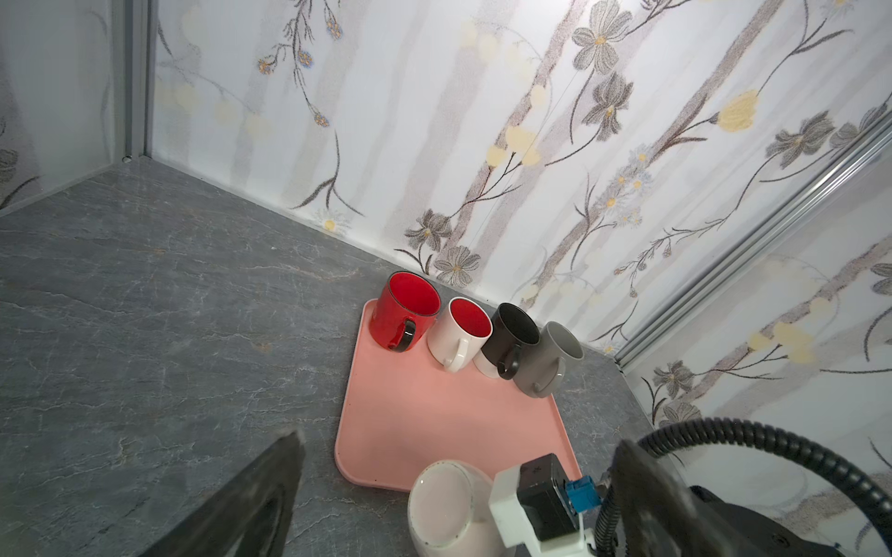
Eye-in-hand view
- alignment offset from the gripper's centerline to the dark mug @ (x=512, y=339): right: 3.7 inches, then down: 8.6 inches
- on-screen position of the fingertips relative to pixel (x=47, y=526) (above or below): above
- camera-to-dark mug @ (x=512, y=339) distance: 19.5 inches
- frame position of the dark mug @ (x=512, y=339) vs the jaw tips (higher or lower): higher
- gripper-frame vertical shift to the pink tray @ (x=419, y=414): down: 10.2 inches
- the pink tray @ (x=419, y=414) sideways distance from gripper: left: 1.8 inches
